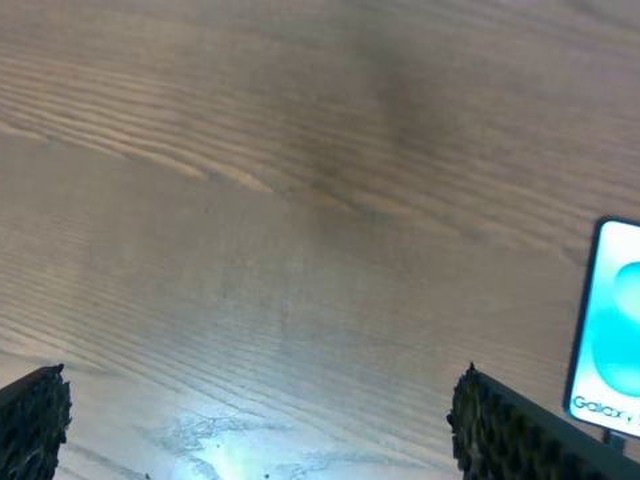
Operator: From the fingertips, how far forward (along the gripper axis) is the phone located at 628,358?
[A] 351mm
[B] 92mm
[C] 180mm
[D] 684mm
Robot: C
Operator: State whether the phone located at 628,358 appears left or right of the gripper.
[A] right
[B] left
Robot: A
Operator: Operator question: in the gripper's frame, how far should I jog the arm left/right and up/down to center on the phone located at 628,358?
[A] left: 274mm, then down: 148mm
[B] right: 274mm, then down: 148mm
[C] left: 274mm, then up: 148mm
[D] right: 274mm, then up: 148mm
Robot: B
